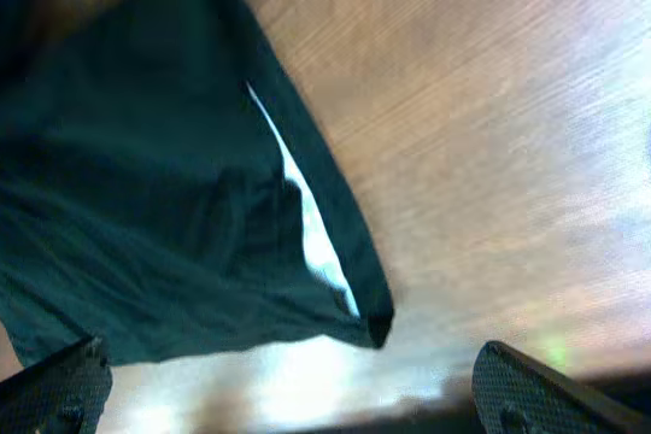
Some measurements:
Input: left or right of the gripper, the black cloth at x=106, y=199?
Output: left
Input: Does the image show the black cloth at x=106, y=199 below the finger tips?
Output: no
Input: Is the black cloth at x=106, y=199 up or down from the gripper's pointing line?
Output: down
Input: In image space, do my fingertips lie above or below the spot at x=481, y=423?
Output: above
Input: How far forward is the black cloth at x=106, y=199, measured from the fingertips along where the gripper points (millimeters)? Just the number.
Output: 218
